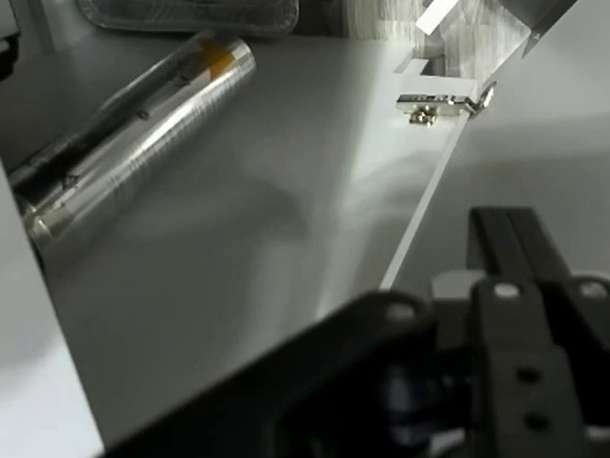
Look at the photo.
> is the silvery roll @ <134, 131> more distant from the lens than the point at <476, 90>
No.
> What's the front-to-back distance from the point at <175, 447> to the point at <68, 238>, relative to the camera? Roughly is fine. Tell me briefly.
The point at <68, 238> is 48cm farther back.
> Which is at less depth: the point at <537, 227> or the point at <393, 375>? Tell me briefly.
The point at <393, 375>.
> Next, the distance between the point at <68, 238> and the silvery roll @ <134, 131>. Roughly is fine. Tell me briefly.
Around 10cm.
> What's the range from the camera to the point at <276, 130>? Roughly is fine. Tell me briefly.
It's roughly 73cm from the lens.
